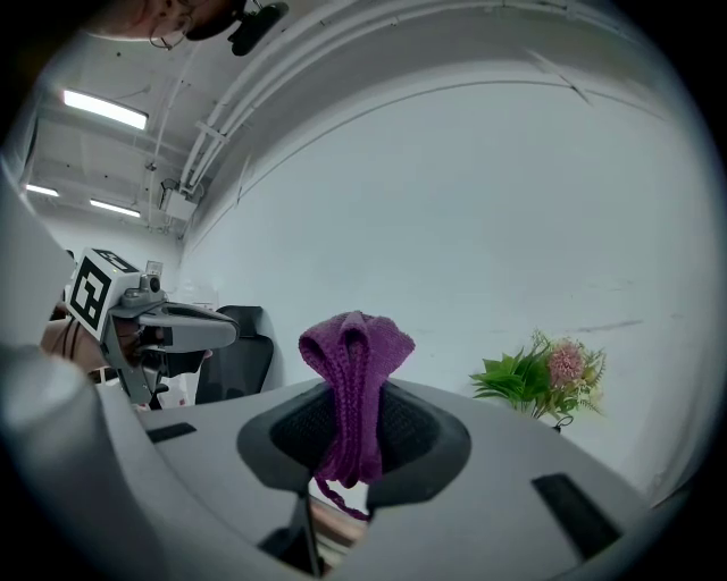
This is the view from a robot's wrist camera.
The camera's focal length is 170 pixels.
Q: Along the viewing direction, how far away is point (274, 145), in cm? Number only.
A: 118
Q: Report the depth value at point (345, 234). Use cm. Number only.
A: 62
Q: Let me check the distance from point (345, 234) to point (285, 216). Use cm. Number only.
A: 46
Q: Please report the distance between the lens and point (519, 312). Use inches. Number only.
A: 13
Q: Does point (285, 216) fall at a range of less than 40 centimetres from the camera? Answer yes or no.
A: no
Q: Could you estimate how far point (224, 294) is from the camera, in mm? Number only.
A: 1145
